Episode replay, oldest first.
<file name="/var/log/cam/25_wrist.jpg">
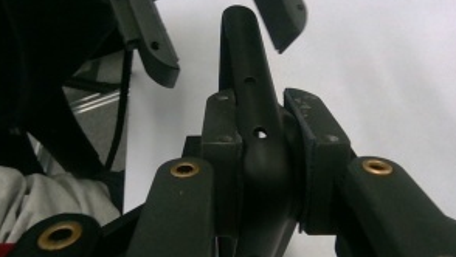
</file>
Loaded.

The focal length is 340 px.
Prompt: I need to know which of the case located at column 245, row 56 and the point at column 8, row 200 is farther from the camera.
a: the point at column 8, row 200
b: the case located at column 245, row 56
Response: a: the point at column 8, row 200

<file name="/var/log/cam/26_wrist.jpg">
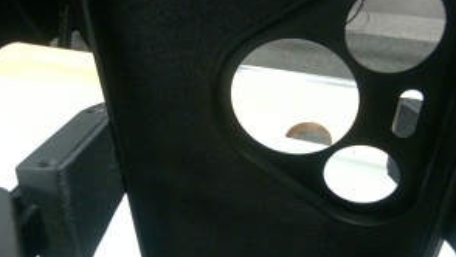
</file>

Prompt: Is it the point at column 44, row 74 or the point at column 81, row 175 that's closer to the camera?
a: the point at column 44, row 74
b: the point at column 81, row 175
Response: b: the point at column 81, row 175

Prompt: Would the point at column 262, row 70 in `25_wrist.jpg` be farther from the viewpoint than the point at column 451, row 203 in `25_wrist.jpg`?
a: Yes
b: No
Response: b: No

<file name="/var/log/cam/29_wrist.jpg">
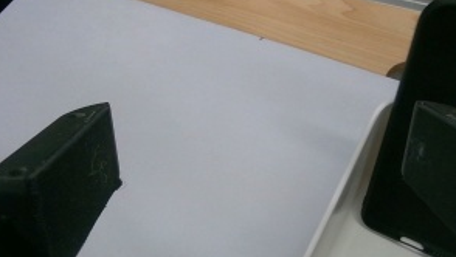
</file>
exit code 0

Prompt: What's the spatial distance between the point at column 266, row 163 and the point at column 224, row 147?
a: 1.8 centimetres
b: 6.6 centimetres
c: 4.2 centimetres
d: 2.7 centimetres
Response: c: 4.2 centimetres

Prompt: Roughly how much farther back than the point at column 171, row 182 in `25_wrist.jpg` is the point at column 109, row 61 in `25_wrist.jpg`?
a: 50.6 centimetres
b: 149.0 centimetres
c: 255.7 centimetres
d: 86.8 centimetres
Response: b: 149.0 centimetres

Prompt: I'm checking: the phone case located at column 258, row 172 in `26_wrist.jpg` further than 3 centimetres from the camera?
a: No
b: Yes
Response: b: Yes

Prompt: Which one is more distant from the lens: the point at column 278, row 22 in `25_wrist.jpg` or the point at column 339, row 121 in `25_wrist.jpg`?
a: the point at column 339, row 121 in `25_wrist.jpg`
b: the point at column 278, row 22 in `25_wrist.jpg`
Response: a: the point at column 339, row 121 in `25_wrist.jpg`

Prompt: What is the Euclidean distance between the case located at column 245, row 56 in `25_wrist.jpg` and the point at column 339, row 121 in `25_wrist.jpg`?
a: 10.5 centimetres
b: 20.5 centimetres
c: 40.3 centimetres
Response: b: 20.5 centimetres

